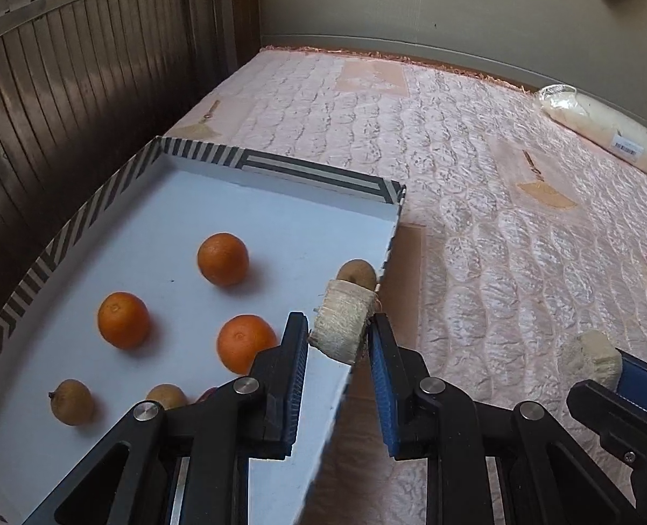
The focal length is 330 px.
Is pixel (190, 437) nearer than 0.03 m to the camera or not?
no

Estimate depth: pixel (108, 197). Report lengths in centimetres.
22.2

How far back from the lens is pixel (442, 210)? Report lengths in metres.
0.254

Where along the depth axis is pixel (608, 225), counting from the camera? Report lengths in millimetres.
255

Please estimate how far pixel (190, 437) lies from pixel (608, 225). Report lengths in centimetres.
39.1

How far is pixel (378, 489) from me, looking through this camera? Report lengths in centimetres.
13.4

